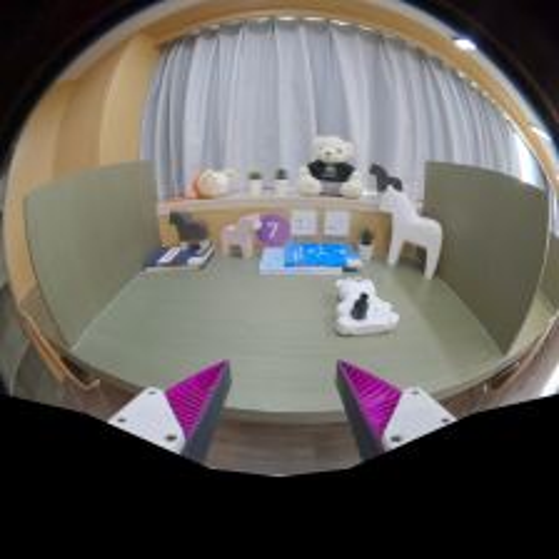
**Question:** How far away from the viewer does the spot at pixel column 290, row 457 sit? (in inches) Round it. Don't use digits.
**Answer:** twenty-eight inches

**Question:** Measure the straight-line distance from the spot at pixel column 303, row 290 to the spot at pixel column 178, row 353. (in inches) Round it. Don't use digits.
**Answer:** thirteen inches

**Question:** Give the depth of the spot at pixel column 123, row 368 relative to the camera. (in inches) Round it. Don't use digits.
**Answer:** twelve inches

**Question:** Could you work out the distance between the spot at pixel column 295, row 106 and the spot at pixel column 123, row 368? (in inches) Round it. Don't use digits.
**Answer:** forty-nine inches

